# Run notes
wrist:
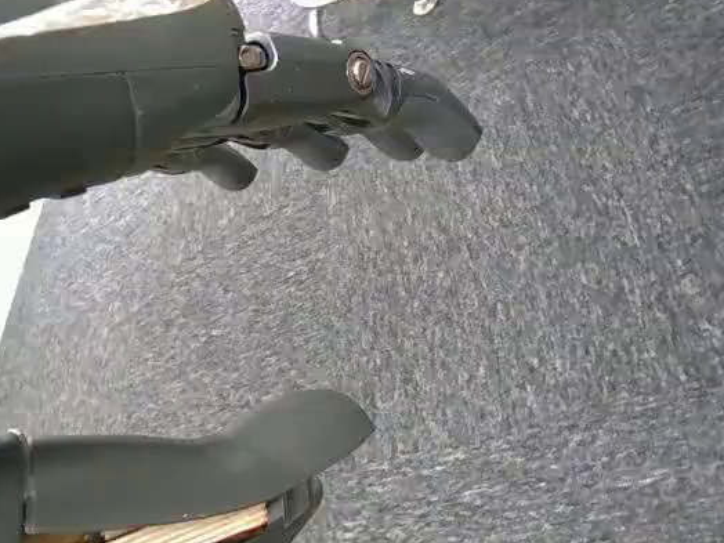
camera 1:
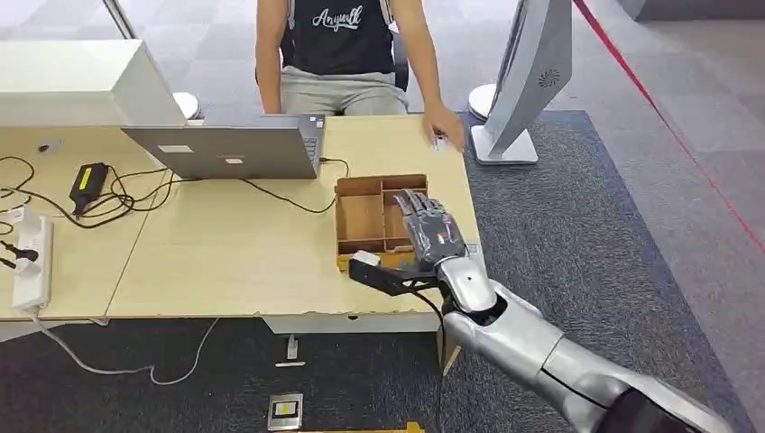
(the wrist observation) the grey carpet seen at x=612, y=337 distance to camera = 573 mm
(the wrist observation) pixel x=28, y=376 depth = 1201 mm
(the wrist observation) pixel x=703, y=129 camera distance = 616 mm
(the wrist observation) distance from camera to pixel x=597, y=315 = 592 mm
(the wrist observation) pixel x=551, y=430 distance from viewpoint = 566 mm
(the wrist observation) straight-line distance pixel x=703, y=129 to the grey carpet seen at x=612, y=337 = 230 mm
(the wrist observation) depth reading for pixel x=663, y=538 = 480 mm
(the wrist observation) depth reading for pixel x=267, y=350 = 831 mm
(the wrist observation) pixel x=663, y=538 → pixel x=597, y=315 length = 200 mm
